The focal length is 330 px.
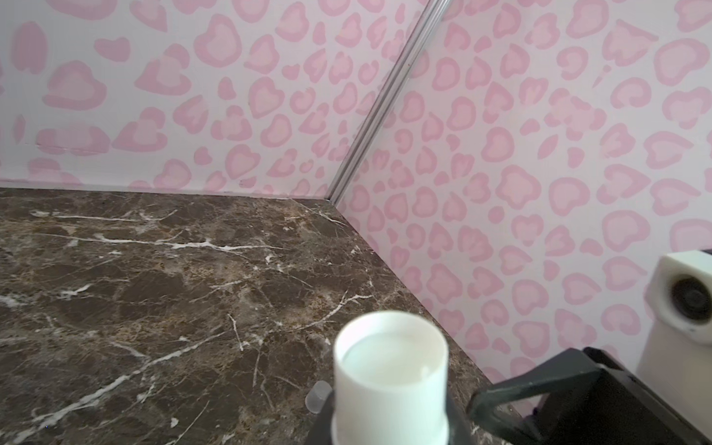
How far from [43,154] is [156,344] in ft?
1.002

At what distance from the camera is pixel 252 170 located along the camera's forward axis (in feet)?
2.356

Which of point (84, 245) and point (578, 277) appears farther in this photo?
point (578, 277)

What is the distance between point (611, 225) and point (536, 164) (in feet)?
0.562

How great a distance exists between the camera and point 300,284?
575 millimetres

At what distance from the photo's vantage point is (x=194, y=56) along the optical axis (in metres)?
0.521

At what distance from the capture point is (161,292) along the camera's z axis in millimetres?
436

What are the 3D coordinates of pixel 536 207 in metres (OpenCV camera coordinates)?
(0.369, -0.028, 0.640)

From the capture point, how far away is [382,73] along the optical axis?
2.581 ft

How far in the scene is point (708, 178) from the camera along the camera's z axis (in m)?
0.482

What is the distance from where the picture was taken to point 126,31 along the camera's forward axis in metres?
0.455

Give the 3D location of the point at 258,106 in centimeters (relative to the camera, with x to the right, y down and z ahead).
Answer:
(-17.8, -20.3, 63.6)

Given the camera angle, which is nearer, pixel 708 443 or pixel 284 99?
pixel 708 443

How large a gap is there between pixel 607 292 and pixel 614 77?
0.368 m

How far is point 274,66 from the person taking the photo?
0.610m

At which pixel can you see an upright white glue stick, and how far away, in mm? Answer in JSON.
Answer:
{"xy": [390, 384], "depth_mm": 59}

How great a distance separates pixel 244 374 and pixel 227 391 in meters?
0.027

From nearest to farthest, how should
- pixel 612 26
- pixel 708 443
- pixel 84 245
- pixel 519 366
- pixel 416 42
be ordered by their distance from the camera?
pixel 708 443 → pixel 84 245 → pixel 612 26 → pixel 519 366 → pixel 416 42
